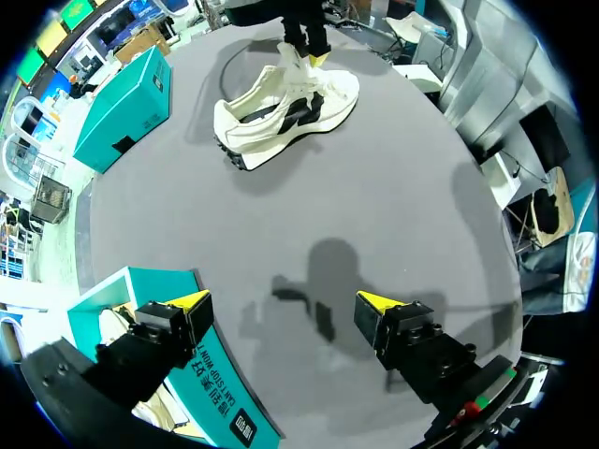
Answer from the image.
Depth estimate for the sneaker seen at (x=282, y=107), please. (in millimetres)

248mm

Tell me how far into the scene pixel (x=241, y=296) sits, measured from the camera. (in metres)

0.277m

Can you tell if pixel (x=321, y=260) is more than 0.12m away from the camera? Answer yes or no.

yes

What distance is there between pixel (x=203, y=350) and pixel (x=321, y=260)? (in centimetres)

21.4cm

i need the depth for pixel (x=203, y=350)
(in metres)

0.210m

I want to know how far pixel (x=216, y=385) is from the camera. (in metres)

0.183m

